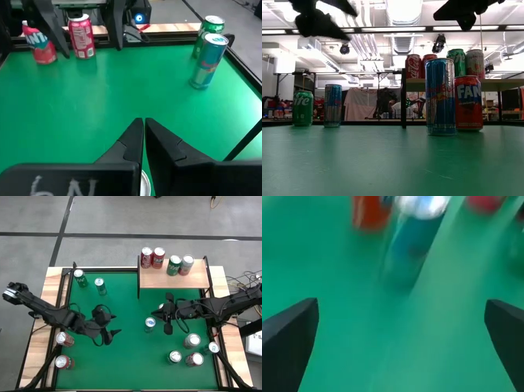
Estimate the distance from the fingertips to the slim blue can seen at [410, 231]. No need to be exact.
16 centimeters

